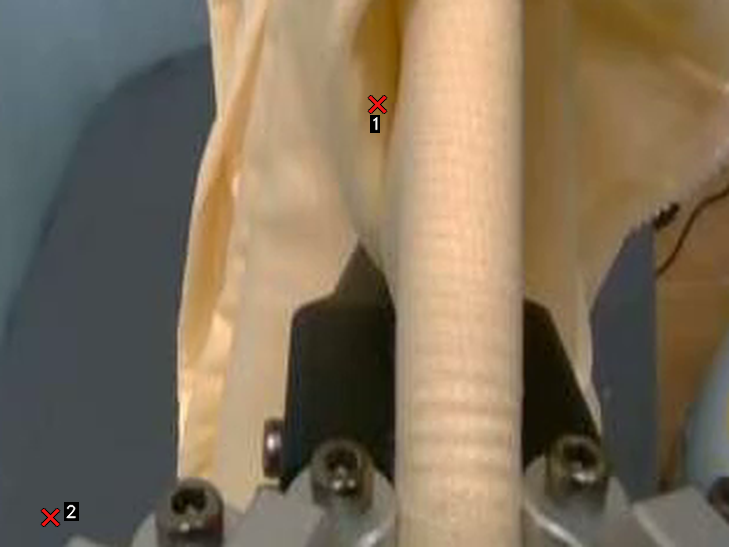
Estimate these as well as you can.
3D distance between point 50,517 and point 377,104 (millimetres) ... 603
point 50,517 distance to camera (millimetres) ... 634
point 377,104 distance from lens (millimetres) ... 125
